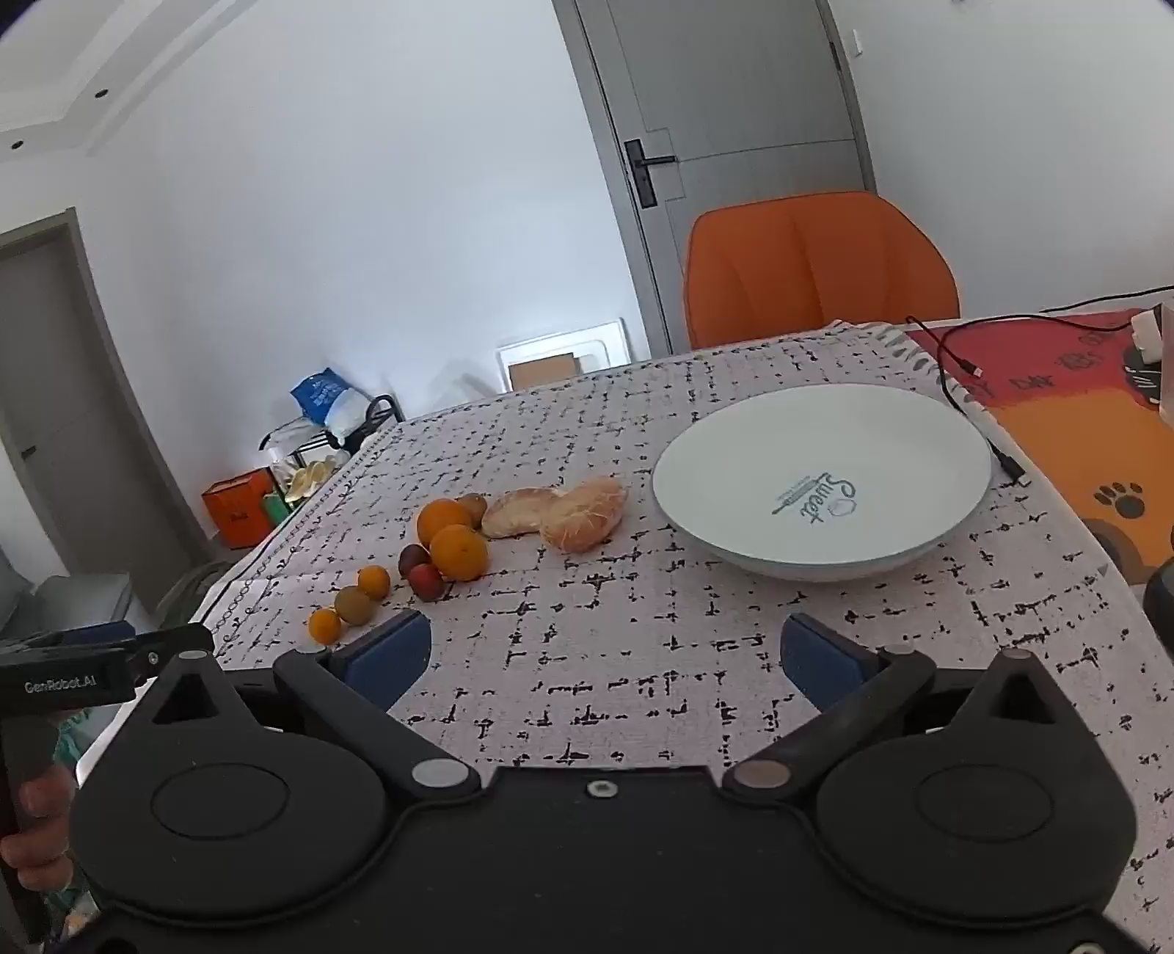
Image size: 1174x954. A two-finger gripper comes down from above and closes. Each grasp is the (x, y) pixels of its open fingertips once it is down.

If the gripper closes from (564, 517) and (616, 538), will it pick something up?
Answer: Yes

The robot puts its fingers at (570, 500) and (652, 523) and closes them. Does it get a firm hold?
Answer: No

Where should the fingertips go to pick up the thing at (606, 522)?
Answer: [[539, 562], [636, 492]]

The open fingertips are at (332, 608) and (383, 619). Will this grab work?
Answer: Yes

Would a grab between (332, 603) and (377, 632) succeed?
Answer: Yes

